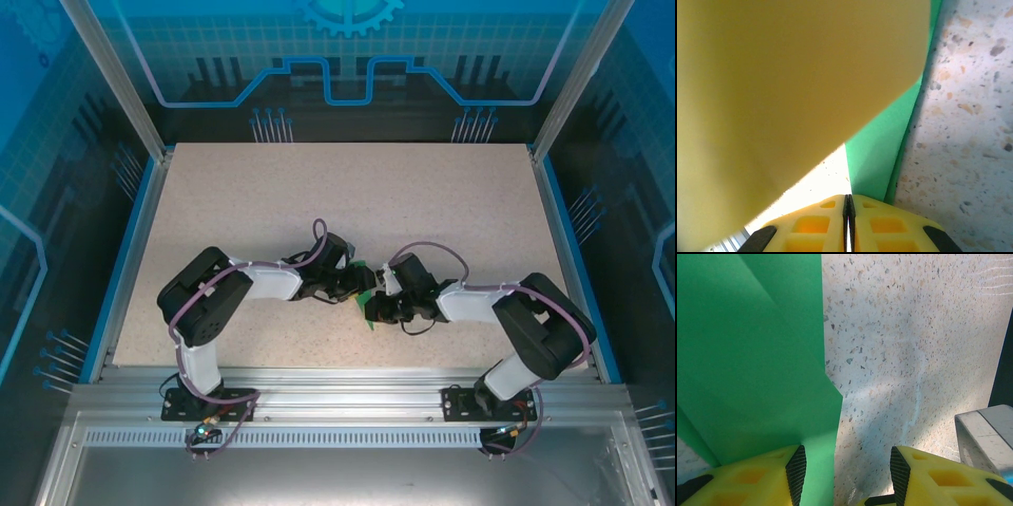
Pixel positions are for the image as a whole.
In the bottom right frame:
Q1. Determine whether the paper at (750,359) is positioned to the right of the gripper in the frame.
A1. No.

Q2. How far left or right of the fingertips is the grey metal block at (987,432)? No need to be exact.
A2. Should be 6 centimeters right.

